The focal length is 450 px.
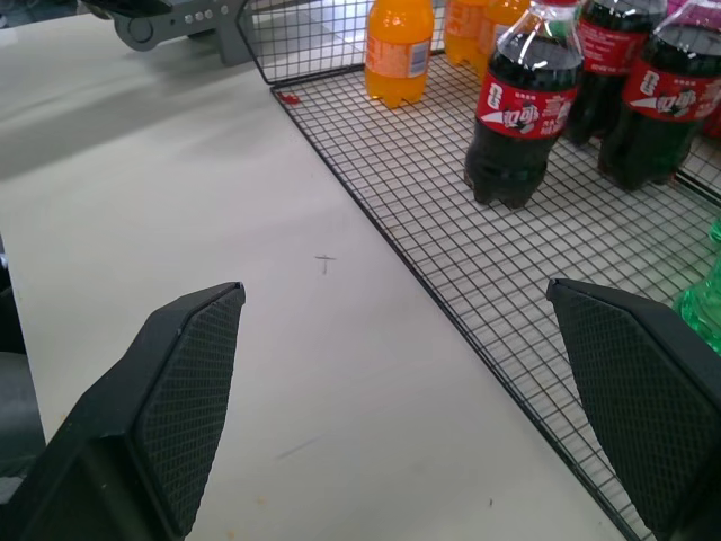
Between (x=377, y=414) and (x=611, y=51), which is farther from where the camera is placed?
(x=611, y=51)

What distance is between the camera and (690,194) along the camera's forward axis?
377mm

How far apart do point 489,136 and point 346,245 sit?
0.132 m

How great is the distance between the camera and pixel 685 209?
0.364 m

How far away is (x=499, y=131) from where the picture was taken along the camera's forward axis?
31.9cm

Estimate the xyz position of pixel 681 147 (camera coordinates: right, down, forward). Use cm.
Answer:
(25.3, -9.5, 34.3)

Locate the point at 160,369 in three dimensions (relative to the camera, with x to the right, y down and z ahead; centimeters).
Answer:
(-2.8, 1.5, 6.5)

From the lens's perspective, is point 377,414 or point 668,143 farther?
point 668,143

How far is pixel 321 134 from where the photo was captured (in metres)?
0.421

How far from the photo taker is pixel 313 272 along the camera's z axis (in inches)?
12.12

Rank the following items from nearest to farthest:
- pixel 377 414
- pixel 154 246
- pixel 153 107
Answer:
pixel 377 414 < pixel 154 246 < pixel 153 107

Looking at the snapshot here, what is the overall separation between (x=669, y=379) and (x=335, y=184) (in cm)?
32.7

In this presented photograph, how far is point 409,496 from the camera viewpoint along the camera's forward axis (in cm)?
21.5

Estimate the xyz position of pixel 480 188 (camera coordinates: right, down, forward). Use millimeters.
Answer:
(99, -64, 354)

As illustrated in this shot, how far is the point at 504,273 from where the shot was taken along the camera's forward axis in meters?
0.313

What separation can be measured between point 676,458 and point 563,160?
0.390 meters

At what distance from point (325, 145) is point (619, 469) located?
0.373 meters

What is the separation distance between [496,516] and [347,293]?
0.497 ft

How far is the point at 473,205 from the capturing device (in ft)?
1.187

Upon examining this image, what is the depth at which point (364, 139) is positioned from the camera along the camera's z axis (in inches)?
16.52

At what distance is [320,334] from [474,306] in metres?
0.103

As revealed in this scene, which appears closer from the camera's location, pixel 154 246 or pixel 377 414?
pixel 377 414

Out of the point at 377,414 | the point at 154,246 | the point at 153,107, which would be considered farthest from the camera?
the point at 153,107
